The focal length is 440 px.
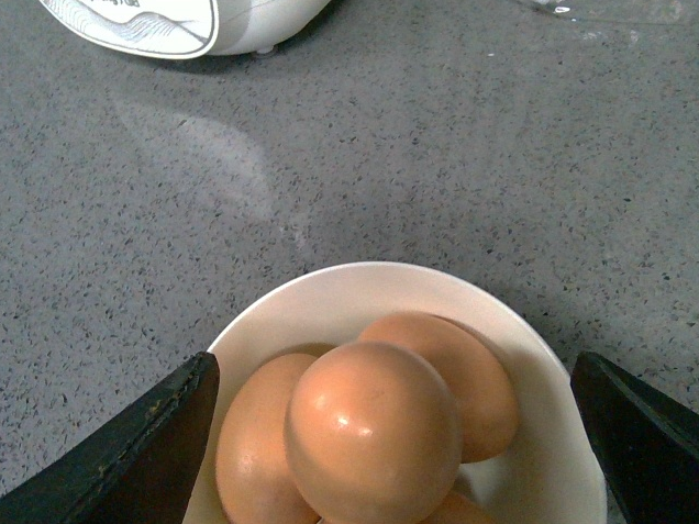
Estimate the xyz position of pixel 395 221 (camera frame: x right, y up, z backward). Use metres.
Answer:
(0.022, 0.020, -0.215)

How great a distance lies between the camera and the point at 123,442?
7.0 cm

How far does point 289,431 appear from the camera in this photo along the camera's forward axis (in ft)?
0.318

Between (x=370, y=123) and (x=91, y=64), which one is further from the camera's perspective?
(x=91, y=64)

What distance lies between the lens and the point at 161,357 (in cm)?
19.0

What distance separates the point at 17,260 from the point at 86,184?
56 mm

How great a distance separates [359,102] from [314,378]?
0.211 m

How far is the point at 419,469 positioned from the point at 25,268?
0.233 meters

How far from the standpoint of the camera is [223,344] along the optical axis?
137 millimetres

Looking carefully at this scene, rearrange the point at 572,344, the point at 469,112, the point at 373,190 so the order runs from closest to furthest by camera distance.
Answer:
the point at 572,344 → the point at 373,190 → the point at 469,112

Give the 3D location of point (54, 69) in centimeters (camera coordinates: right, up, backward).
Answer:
(-22.0, 14.3, -32.5)

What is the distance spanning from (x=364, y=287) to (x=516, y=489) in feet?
0.255

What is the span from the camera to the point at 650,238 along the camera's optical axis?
0.195 m

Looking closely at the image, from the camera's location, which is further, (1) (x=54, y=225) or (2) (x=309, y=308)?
(1) (x=54, y=225)

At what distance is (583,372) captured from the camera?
0.096m

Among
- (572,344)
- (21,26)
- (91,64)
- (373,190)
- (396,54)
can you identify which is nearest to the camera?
(572,344)

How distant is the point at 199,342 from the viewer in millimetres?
192

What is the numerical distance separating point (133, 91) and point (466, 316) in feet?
0.912

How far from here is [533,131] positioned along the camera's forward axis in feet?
0.780

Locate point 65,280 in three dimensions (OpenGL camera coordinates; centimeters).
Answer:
(-14.3, -0.9, -21.9)

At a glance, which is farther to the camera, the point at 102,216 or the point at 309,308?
the point at 102,216

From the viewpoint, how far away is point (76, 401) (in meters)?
0.183

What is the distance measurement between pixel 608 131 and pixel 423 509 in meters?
0.224
